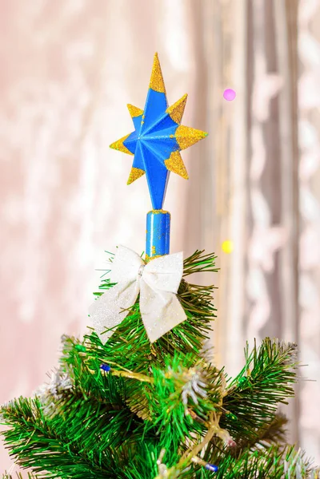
<question>The star topper base near (158, 234) to the green pine branch near (260, 388), how far?</question>
<answer>The direct distance between the star topper base near (158, 234) and the green pine branch near (260, 388) works out to 17 cm.</answer>
<question>Where along the depth axis is the star topper base near (158, 234), counting from the camera?</question>
<answer>The star topper base near (158, 234) has a depth from the camera of 67 cm.</answer>
<question>I'd like the distance from the camera to the bow ribbon tail near (112, 308).</question>
<answer>The bow ribbon tail near (112, 308) sits 66 cm from the camera.</answer>
<question>Distance of the white glitter bow near (150, 290) from the lens?</question>
<answer>Looking through the camera, the white glitter bow near (150, 290) is about 64 cm away.</answer>
<question>In the actual world, point (145, 160) is how far from the bow ribbon tail near (112, 308)?</question>
<answer>Going straight from point (145, 160) to the bow ribbon tail near (112, 308) covers 14 cm.</answer>
<question>Find out if the green pine branch near (260, 388) is farther than 100 cm from the camera
(yes/no)</question>
<answer>No</answer>
<question>How far apart, point to point, are point (160, 239) and the white glitter bow near (150, 290)?</question>
<answer>The vector from point (160, 239) to the white glitter bow near (150, 290) has a length of 5 cm.</answer>
<question>From the camera, how far is point (160, 239)?</question>
<answer>Seen from the camera, point (160, 239) lies at a depth of 67 cm.</answer>
